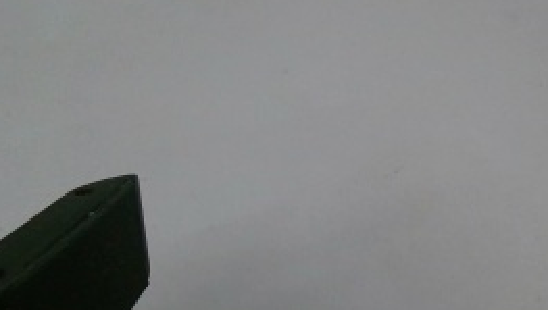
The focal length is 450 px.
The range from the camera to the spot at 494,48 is 258 millimeters.
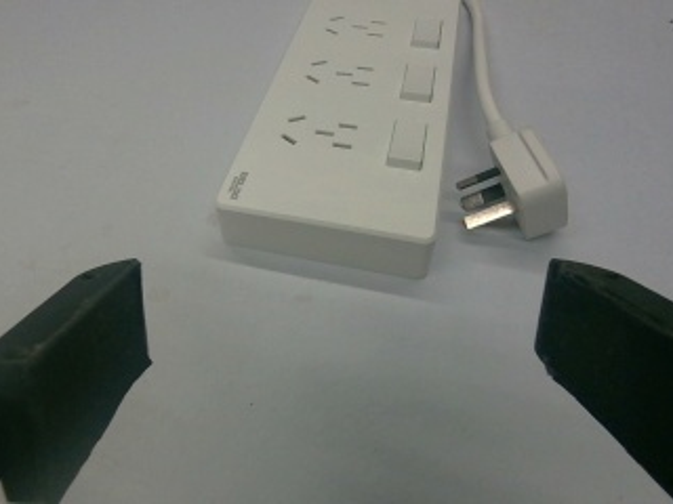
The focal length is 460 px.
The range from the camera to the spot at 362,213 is 173 millimeters.
